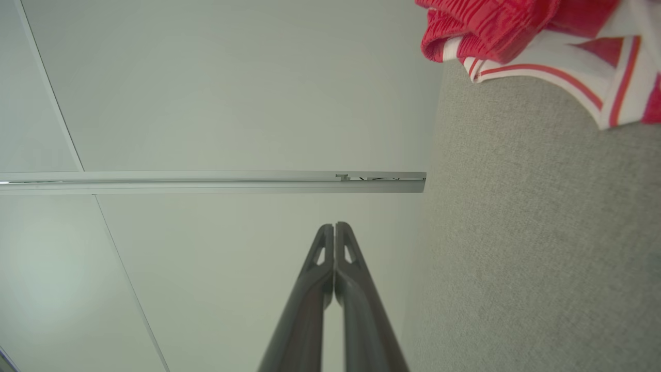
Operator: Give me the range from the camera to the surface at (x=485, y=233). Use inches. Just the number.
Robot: 8.8
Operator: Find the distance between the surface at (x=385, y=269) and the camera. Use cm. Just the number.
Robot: 88.3
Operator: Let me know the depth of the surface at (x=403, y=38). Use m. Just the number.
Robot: 0.600
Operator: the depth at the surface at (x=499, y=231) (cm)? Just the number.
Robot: 20.5
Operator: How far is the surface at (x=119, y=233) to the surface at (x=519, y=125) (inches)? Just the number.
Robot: 43.3
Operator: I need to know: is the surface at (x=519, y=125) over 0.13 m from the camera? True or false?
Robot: True.
